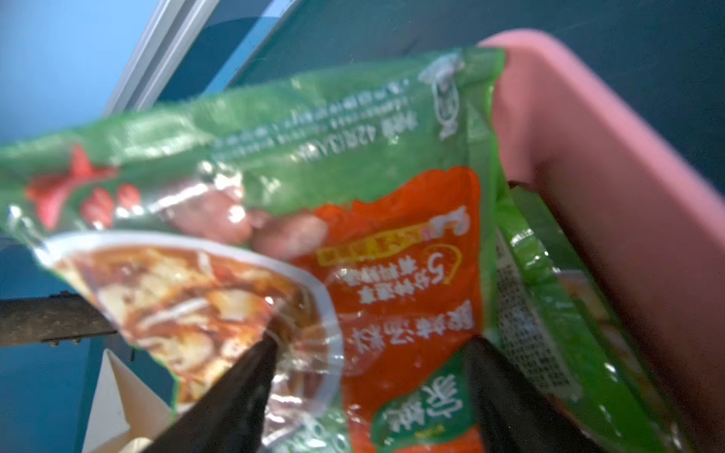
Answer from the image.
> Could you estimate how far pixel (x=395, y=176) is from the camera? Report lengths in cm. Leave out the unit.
7.1
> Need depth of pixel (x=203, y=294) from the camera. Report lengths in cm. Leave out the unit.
8.1
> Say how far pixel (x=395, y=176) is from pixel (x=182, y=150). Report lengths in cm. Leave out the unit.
5.8
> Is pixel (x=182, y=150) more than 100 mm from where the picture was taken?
no
